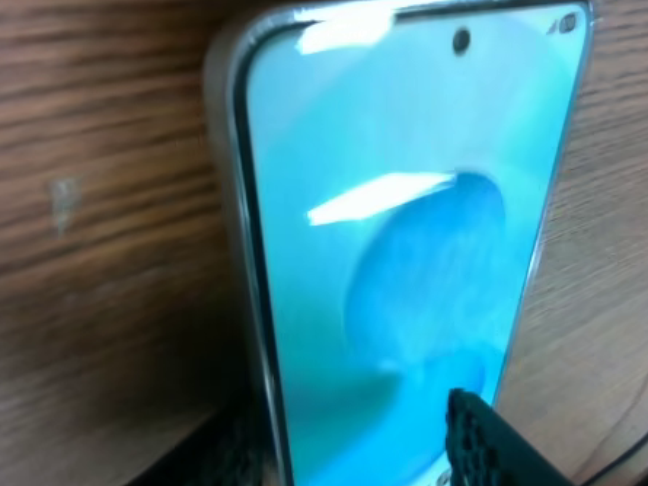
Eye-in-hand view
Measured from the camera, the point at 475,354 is 11.0cm away.
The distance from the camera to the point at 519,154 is 8.6cm.
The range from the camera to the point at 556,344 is 15.9cm.
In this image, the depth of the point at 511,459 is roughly 6.3cm.
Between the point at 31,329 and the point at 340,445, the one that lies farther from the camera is the point at 340,445.
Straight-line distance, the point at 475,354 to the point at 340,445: 3.8cm.
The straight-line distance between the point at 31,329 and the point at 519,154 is 8.5cm.
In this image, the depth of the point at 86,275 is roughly 7.1cm.
